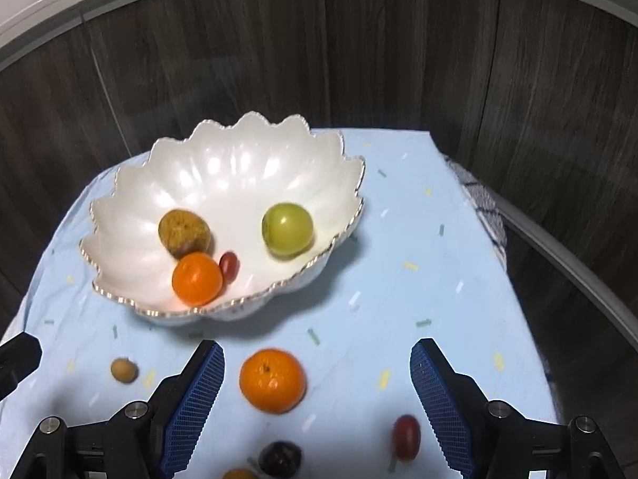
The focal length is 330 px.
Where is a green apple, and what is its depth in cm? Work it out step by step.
Position in the image: (286, 228)
Opposite edges: (279, 203), (297, 256)
Apparent size = sqrt((297 - 279)^2 + (256 - 203)^2) = 56 px
Real size ≈ 4.9 cm
Distance from the camera = focal length * real size / apparent size = 330 * 4.9 / 56 = 28.9 cm
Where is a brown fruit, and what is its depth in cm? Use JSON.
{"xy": [184, 230], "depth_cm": 28.5}
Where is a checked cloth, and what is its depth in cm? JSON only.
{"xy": [487, 205], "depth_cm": 34.3}
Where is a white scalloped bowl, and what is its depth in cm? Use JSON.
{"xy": [138, 209], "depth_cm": 33.6}
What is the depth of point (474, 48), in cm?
32.2
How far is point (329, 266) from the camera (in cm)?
30.0
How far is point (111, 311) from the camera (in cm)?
27.9
